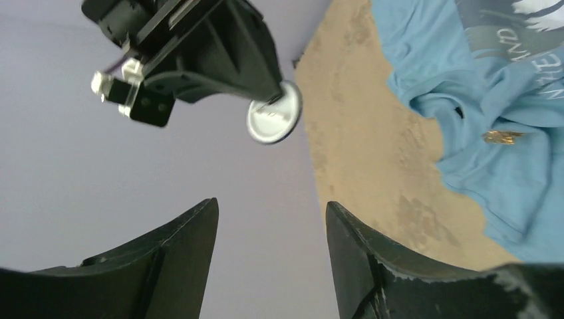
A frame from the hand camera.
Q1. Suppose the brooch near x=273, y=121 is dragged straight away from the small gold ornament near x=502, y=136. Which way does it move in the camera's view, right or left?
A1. left

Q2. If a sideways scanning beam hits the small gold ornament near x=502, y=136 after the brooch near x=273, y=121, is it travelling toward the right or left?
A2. right

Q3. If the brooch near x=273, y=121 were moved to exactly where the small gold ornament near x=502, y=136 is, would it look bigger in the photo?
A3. no

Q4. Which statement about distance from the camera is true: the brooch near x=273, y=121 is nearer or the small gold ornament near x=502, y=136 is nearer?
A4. the brooch is nearer

